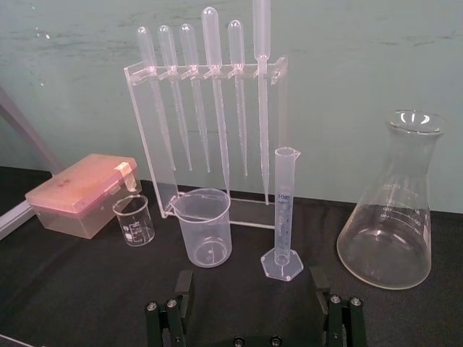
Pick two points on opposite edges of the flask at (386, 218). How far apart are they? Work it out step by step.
Real size ~ 16.3 cm
Opposite edges: (380, 288), (398, 110)
Size in the image = sqrt((398 - 380)**2 + (288 - 110)**2) = 179 px
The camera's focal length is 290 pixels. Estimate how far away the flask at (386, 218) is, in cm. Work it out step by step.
Distance from the camera = focal length * real size / size in the image = 290 * 16.3 / 179 = 26.4 cm
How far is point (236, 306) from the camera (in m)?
0.260
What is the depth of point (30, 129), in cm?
38.3
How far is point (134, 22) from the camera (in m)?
0.590
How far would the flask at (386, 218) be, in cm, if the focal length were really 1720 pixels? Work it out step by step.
Distance from the camera = focal length * real size / size in the image = 1720 * 16.3 / 179 = 156.6 cm
